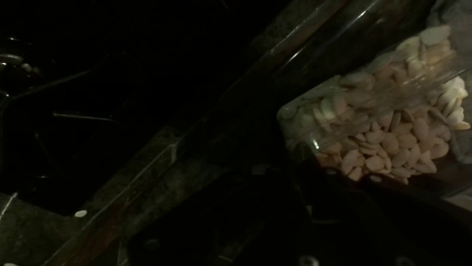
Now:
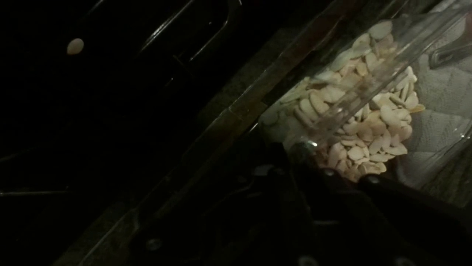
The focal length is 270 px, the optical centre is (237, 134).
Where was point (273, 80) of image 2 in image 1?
[324, 20]
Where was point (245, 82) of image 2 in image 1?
[291, 21]
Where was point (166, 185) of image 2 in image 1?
[203, 126]
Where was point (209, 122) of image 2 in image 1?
[249, 65]
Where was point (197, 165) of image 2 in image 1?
[234, 109]
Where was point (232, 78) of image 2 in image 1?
[276, 17]
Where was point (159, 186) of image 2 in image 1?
[196, 126]
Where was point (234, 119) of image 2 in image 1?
[275, 63]
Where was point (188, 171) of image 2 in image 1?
[225, 114]
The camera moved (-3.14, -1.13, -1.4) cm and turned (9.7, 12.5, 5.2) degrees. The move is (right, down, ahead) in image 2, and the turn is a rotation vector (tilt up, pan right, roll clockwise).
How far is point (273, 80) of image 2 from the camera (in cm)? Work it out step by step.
In image 1: (324, 20)
Lens distortion: small
With the camera's turn undone = (324, 20) rotated by (-9.7, -12.5, -5.2) degrees = (252, 70)
Parallax in x = 252 − 273 = -21 px
Pixels from centre = 252 − 237 = 15 px
Depth = (focal length × move right − pixels from centre × move ahead) ÷ parallax = (270 × (-3.14) − 15 × (-1.4)) ÷ (-21) = (-847.8 − (-21)) ÷ (-21) = -826.8 ÷ (-21) = 39.4 cm
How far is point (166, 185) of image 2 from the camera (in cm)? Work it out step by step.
In image 1: (203, 126)
Lens distortion: small
With the camera's turn undone = (203, 126) rotated by (-9.7, -12.5, -5.2) degrees = (141, 179)
Parallax in x = 141 − 166 = -25 px
Pixels from centre = 141 − 237 = -96 px
Depth = (focal length × move right − pixels from centre × move ahead) ÷ parallax = (270 × (-3.14) − (-96) × (-1.4)) ÷ (-25) = (-847.8 − 134.4) ÷ (-25) = -982.2 ÷ (-25) = 39.3 cm
